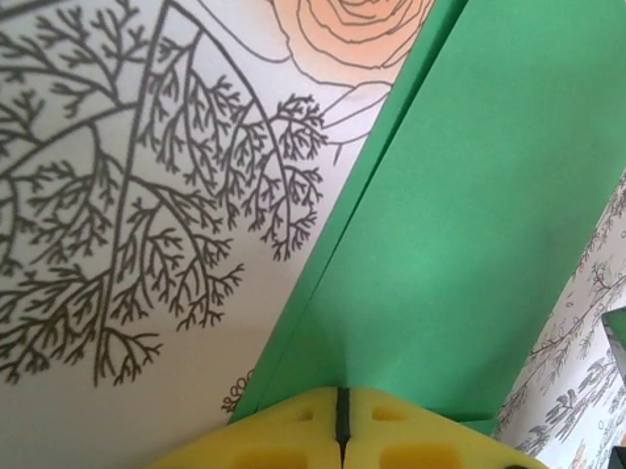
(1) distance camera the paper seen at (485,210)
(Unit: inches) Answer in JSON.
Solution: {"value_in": 4.2}
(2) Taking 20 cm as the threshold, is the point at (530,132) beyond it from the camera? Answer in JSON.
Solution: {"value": false}
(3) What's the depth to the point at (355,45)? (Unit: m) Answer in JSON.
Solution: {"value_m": 0.070}
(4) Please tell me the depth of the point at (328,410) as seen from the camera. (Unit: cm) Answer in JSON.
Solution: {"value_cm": 8.1}
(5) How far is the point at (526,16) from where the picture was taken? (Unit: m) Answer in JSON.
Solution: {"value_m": 0.093}
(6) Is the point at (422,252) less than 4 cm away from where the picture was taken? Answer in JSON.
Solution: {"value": false}
